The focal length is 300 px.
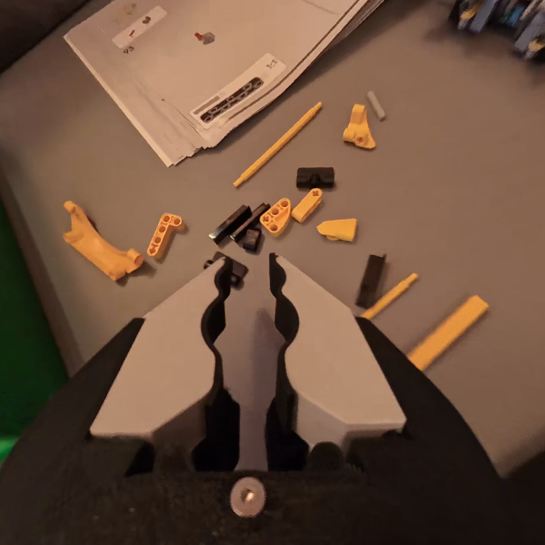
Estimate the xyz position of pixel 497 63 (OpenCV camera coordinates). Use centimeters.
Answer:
(15.2, -14.1, 22.4)

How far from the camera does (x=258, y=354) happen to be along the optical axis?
6.91 inches

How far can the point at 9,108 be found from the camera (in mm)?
258

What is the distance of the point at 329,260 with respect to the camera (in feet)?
0.624

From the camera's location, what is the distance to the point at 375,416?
0.217 ft

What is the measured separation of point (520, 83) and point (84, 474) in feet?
0.995

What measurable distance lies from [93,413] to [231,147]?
0.202 meters

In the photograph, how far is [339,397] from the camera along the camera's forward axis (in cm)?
7.0

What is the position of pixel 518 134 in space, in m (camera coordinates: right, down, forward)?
(0.154, -0.085, 0.205)

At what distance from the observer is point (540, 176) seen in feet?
0.640

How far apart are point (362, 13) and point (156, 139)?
178mm

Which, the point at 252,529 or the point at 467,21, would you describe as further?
the point at 467,21

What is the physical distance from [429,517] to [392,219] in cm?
17.1

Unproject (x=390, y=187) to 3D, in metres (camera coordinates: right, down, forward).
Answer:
(0.074, -0.053, 0.202)

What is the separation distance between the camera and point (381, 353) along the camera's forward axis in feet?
0.272

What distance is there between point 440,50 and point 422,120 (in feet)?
0.202

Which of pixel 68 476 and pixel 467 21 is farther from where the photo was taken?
pixel 467 21

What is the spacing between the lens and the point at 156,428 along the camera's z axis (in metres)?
0.060

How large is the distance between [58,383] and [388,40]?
326mm

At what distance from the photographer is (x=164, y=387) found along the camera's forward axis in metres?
0.069
